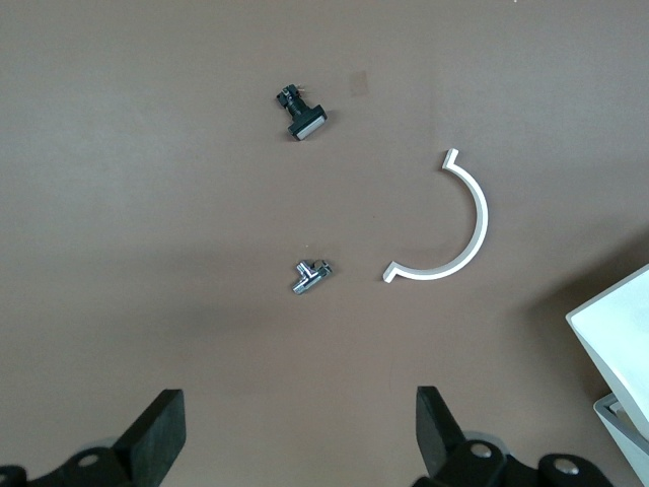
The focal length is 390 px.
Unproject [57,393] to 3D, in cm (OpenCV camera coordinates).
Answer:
(-42.2, 22.7, 60.8)

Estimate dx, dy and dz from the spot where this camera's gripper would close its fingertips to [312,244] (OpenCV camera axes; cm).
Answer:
(-1.0, -6.8, 38.5)

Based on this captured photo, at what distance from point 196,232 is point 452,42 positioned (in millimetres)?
423

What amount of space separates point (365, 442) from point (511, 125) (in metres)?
0.503

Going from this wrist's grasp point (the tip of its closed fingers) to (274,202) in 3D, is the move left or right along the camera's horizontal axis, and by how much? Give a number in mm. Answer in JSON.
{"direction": "left", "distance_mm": 63}

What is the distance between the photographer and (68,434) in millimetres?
620

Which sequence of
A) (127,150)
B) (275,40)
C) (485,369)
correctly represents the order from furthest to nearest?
(485,369) > (127,150) > (275,40)

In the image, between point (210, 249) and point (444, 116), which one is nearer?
point (444, 116)

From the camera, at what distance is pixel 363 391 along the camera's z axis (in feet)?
1.923

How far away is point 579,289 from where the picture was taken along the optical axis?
1.788ft

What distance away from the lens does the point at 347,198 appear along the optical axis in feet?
1.758

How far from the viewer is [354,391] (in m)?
0.587

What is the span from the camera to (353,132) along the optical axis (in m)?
0.520

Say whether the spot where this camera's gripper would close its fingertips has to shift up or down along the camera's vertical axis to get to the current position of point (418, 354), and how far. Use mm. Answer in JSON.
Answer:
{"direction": "down", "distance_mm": 93}

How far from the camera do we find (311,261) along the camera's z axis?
1.816ft

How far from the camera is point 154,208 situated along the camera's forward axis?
549 mm

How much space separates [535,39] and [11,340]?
0.854 m

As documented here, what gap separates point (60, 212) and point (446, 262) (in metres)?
0.551

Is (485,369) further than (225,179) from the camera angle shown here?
Yes

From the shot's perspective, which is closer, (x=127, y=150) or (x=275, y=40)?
(x=275, y=40)

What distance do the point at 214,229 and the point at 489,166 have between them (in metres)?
0.384

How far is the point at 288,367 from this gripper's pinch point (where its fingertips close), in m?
0.438

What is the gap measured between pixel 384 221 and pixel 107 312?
42.8cm

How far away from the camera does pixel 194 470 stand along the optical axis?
623mm

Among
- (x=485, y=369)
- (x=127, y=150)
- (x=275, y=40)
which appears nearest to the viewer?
(x=275, y=40)

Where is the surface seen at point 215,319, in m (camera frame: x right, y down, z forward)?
(-0.164, 0.104, 0.575)

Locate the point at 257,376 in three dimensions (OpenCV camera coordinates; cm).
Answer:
(-10.6, 19.4, 58.9)
